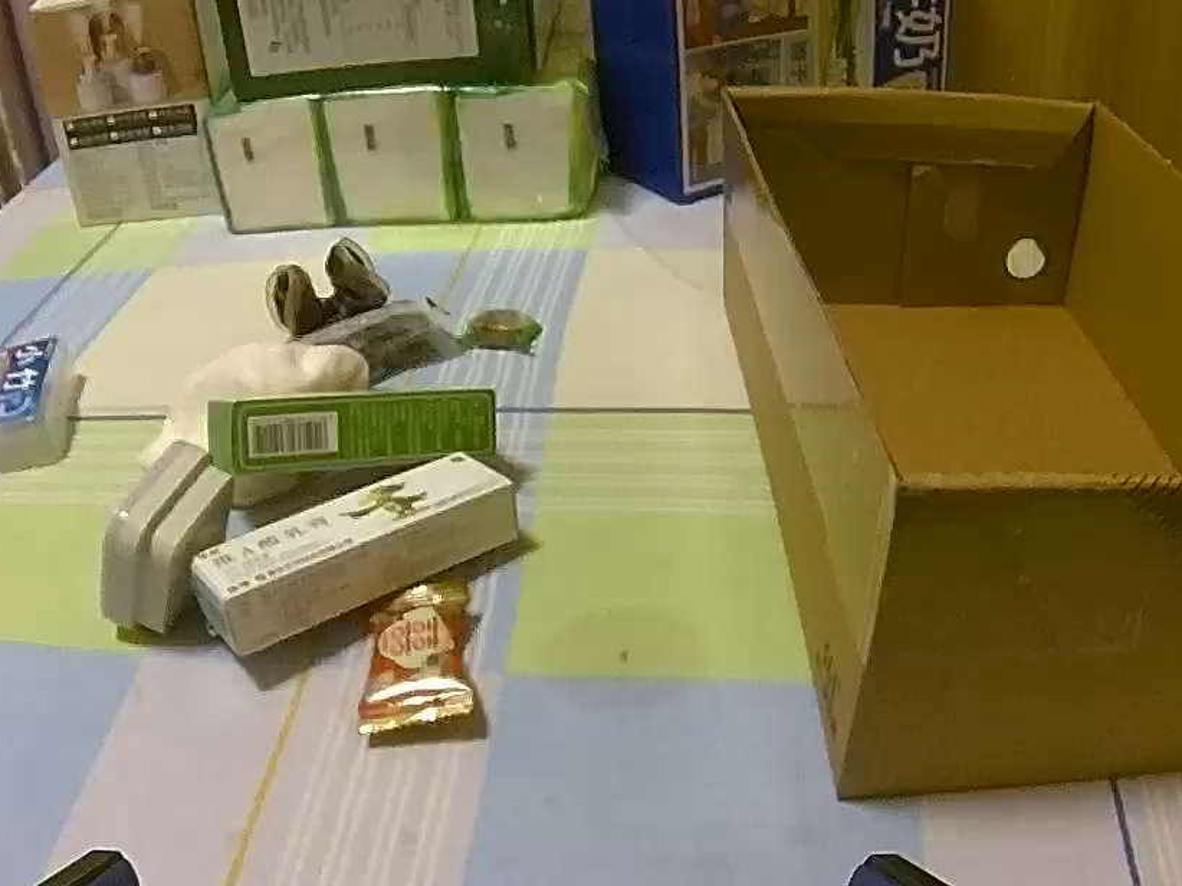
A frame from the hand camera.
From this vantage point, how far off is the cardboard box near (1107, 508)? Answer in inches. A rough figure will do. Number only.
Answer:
10
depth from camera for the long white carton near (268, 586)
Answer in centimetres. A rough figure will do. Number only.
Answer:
38
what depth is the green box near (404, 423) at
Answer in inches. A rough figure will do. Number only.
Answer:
17
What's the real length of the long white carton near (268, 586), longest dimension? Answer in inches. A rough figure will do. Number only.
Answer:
5
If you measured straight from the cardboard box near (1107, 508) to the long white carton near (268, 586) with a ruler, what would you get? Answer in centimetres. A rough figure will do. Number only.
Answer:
28
